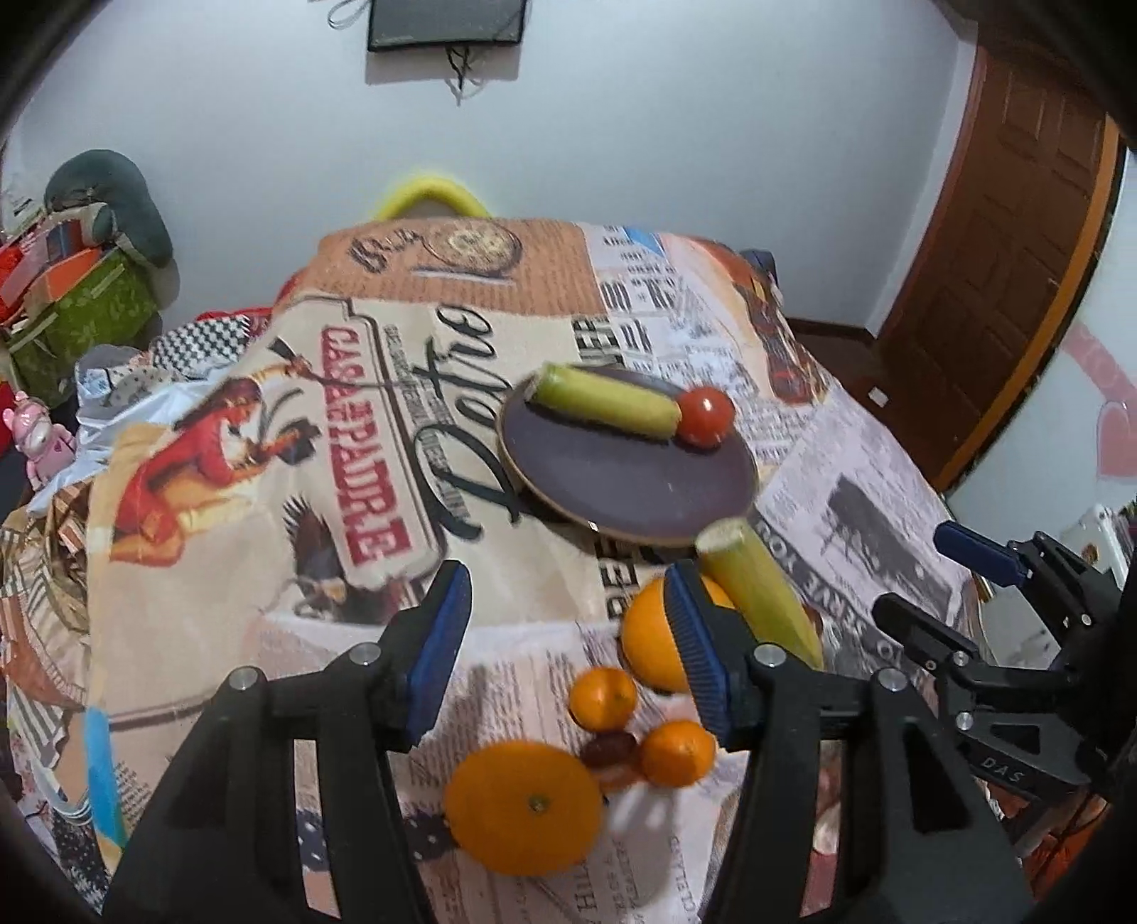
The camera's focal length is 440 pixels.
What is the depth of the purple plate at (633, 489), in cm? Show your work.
True size ≈ 17.5 cm
Opposite edges: (498, 441), (752, 503)
Size in the image = √((752 - 498)² + (503 - 441)²) = 261 px
Depth = focal length × true size / size in the image = 440 × 17.5 / 261 = 29.5 cm
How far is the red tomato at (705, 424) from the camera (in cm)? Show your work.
True size ≈ 4.7 cm
Opposite edges: (705, 386), (706, 448)
Size in the image = √((706 - 705)² + (448 - 386)²) = 62 px
Depth = focal length × true size / size in the image = 440 × 4.7 / 62 = 33.4 cm
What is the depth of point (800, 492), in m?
0.321
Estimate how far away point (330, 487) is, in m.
0.249
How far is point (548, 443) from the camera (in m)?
0.307
